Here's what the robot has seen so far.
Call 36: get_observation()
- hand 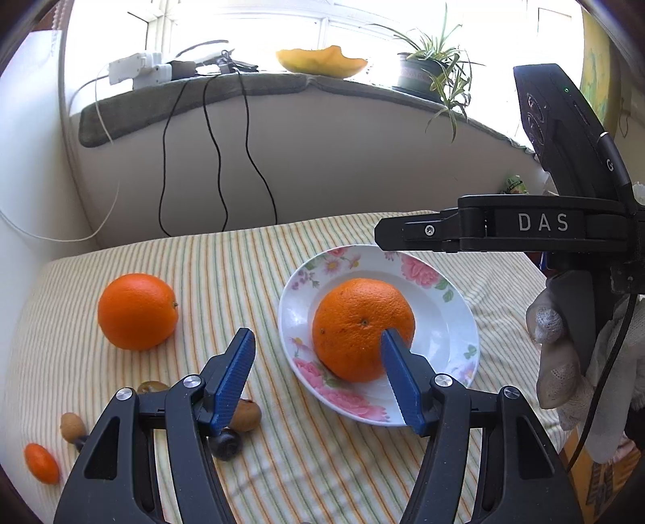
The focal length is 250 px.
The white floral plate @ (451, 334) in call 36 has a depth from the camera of 202 mm.
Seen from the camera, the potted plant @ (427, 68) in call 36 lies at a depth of 343 mm.
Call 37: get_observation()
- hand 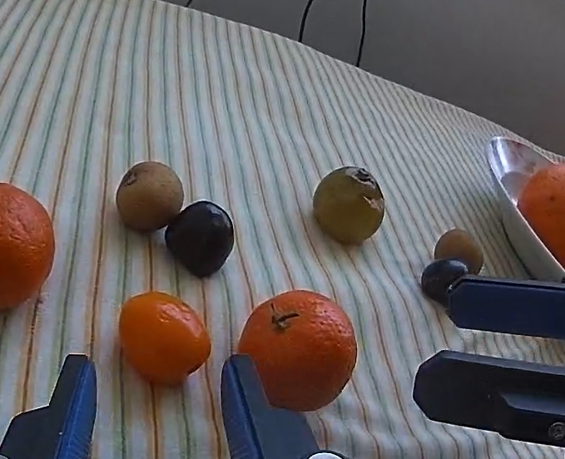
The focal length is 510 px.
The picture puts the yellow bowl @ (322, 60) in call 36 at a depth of 315 mm.
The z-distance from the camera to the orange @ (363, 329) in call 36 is 150 mm.
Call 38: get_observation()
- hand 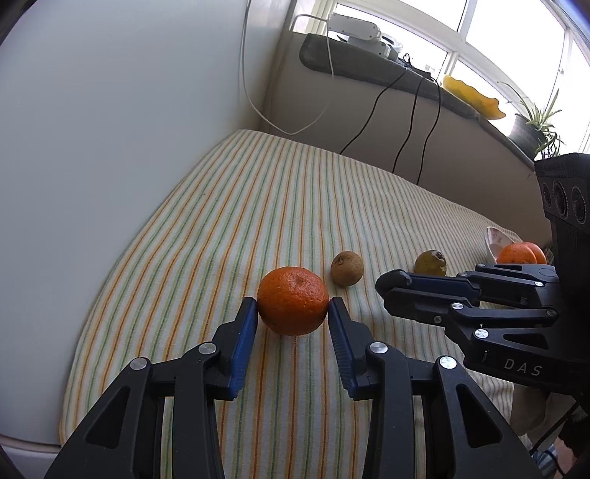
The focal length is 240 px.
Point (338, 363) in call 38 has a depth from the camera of 86 mm.
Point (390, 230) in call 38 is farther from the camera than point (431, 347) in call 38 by 97 mm.
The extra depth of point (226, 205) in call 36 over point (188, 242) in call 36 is 161 mm.
